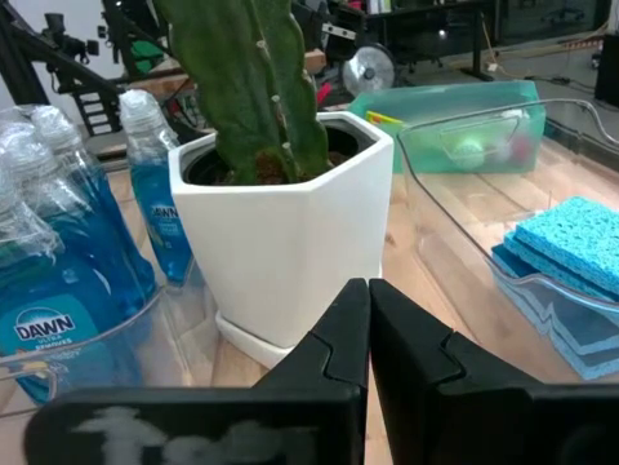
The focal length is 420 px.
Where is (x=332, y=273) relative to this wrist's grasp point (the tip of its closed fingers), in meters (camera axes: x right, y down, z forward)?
(-0.004, 0.006, 0.134)

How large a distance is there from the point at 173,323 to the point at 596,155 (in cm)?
49.0

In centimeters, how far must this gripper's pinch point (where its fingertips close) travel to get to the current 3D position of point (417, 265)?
26.3

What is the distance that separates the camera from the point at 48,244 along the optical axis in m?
0.24

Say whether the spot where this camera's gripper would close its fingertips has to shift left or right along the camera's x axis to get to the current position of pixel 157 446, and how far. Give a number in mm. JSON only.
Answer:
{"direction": "left", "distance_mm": 29}

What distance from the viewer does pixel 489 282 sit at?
324 mm

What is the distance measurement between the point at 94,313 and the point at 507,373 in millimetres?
259

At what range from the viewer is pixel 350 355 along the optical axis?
0.07m

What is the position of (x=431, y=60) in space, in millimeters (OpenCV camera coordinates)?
(1446, -2038, 4866)

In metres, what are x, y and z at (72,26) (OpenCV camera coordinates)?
(-1.288, -1.124, 2.349)

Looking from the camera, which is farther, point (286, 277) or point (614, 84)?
point (614, 84)

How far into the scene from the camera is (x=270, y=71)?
0.22m

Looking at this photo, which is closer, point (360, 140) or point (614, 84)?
point (360, 140)

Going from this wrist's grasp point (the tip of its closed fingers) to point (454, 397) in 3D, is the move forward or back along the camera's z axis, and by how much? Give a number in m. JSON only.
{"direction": "back", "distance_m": 0.054}

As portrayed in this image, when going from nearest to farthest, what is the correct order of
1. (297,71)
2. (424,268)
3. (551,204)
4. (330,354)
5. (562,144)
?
(330,354), (297,71), (424,268), (551,204), (562,144)

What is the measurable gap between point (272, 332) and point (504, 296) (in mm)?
171

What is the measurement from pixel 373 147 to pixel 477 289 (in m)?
0.15

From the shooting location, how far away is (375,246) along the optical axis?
0.849ft

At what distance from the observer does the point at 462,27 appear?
4.73 m

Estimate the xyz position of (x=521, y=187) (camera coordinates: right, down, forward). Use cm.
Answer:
(23.2, -4.9, 44.4)

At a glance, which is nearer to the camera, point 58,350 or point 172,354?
point 58,350

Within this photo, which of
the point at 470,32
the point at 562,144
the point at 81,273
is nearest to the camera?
the point at 81,273

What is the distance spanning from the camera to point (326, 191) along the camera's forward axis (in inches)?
8.33

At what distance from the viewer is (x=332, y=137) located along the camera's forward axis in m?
0.29

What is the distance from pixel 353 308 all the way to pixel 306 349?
0.064ft

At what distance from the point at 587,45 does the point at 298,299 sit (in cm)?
571.4

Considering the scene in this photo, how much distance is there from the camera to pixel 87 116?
173.0 cm
